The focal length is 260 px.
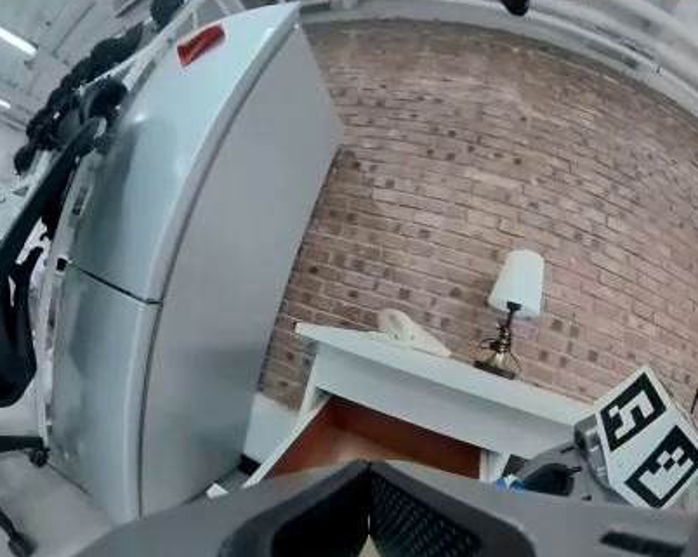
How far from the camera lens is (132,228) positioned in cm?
49.3

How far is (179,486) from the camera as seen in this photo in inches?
22.01

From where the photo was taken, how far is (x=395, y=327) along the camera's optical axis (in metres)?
0.681

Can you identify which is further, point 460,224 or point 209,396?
point 460,224

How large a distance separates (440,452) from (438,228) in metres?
0.758

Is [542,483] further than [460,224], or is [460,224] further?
[460,224]

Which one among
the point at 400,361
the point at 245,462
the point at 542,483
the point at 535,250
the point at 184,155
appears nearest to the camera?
the point at 542,483

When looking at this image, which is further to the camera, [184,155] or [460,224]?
[460,224]

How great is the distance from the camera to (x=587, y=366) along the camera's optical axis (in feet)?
2.223

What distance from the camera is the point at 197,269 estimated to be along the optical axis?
1.861 ft

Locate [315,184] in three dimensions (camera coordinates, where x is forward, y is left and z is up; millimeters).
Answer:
(968, 124, 347)

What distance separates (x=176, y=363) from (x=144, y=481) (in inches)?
13.09

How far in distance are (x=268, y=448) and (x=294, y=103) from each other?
1.230 m

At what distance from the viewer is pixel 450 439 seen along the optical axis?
14.38 inches

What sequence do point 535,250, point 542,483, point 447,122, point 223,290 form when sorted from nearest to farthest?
point 542,483
point 223,290
point 535,250
point 447,122

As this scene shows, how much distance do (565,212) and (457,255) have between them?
46.6 centimetres

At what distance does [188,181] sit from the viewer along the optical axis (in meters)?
0.487

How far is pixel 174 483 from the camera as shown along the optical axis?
53.9 cm

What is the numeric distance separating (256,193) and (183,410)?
0.610 meters

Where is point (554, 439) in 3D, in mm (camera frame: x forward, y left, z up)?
(254, -286, -208)

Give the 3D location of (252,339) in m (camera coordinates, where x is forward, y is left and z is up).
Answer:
(0.836, 0.326, -0.195)

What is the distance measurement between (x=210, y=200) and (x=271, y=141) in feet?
0.829

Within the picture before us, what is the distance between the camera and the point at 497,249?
2.825 ft
